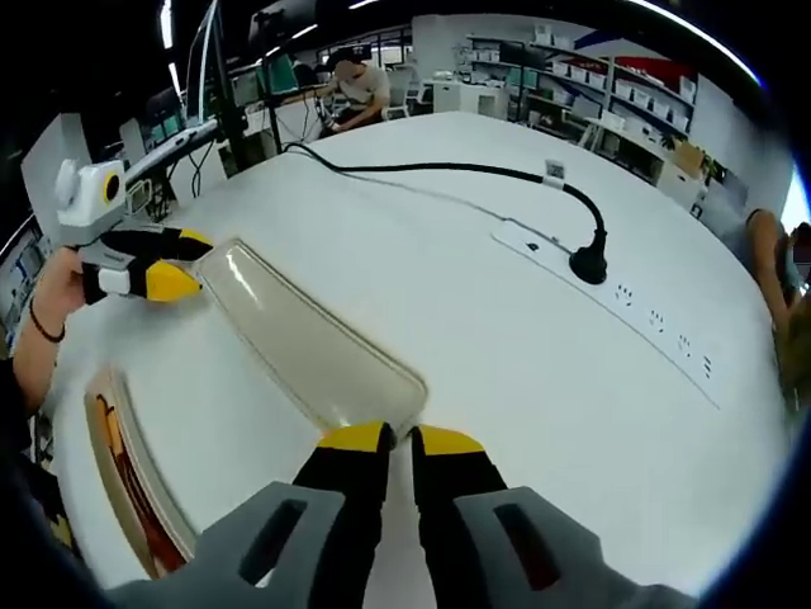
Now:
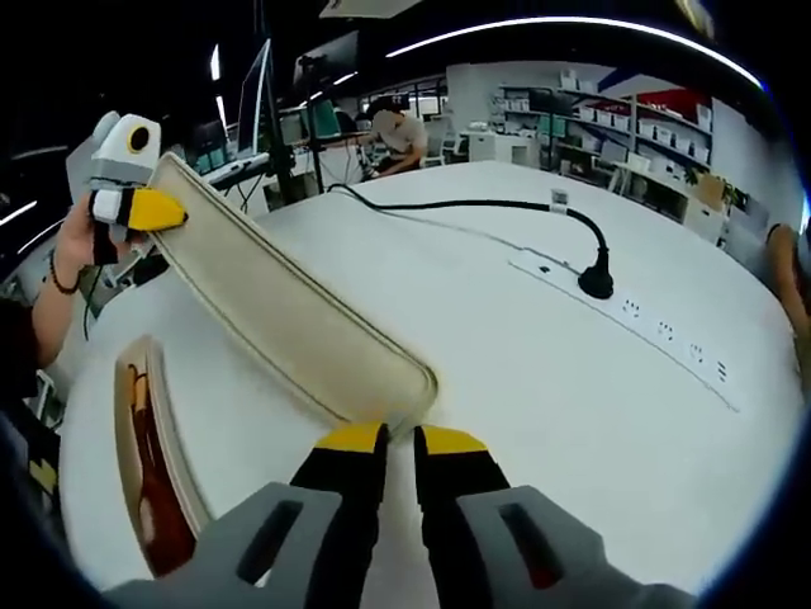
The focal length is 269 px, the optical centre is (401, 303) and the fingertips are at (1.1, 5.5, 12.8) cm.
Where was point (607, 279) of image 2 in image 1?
[601, 263]
